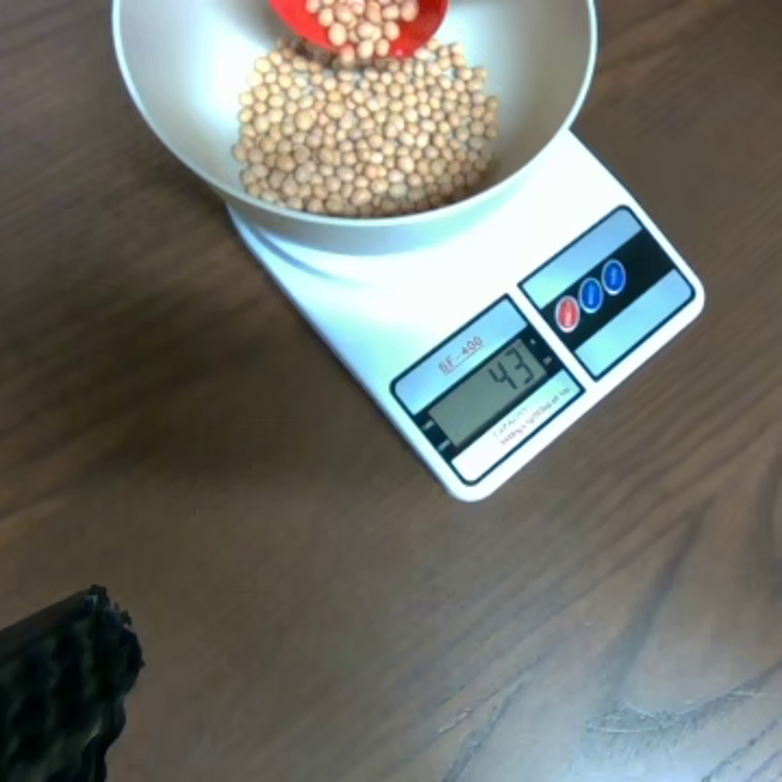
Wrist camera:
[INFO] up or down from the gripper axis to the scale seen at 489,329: down
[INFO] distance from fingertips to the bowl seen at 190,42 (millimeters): 265
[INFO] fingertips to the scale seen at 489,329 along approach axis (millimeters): 215
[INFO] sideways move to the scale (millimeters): 8 right
